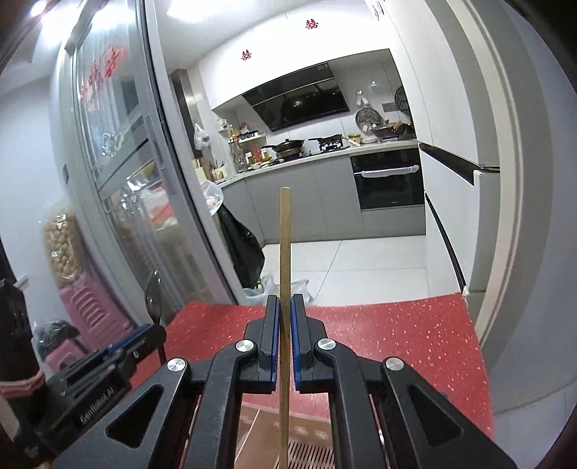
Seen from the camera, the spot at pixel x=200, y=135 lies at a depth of 2017 millimetres.
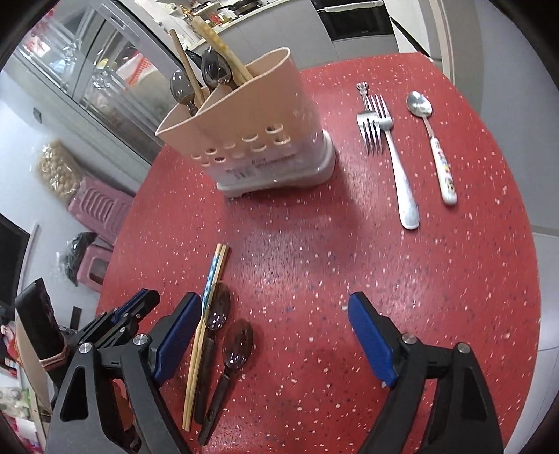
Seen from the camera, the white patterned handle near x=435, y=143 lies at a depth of 159 millimetres.
